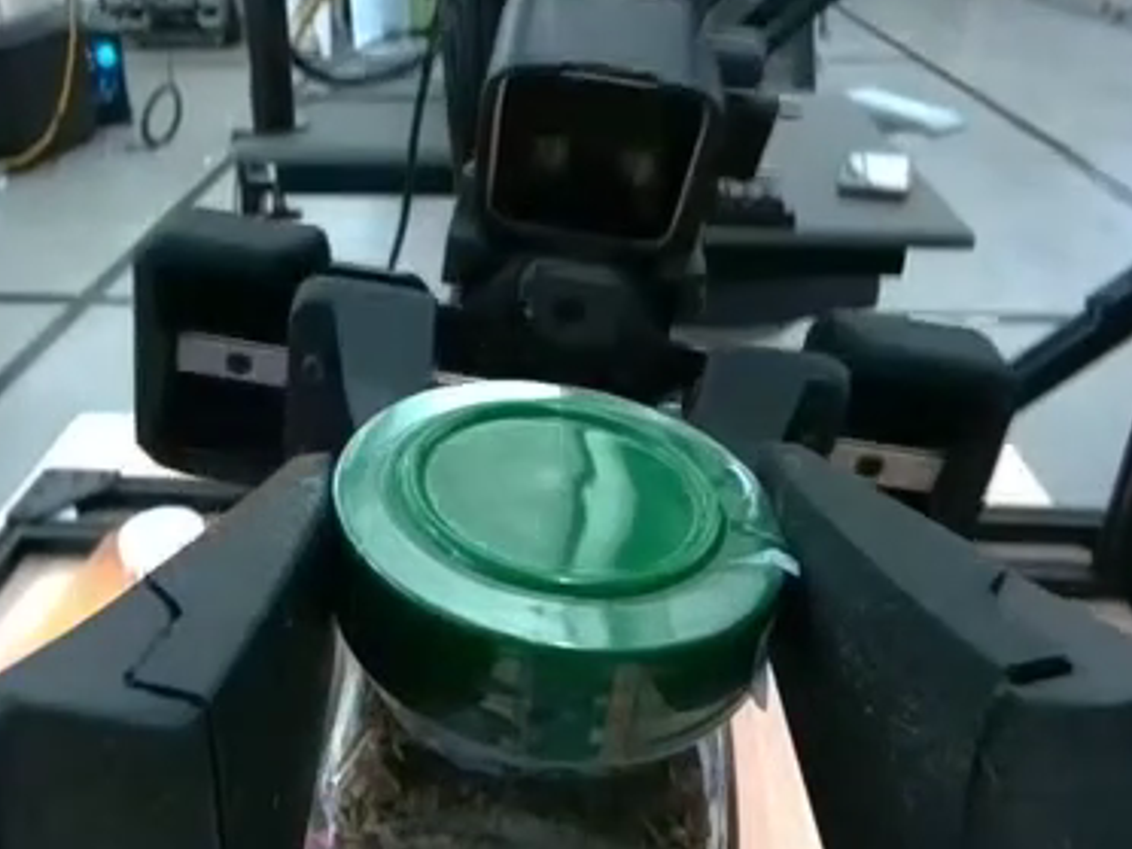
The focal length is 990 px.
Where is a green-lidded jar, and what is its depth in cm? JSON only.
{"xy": [570, 558], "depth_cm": 8.9}
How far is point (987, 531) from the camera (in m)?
0.645
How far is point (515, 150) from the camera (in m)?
0.210
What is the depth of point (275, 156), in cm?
108.7
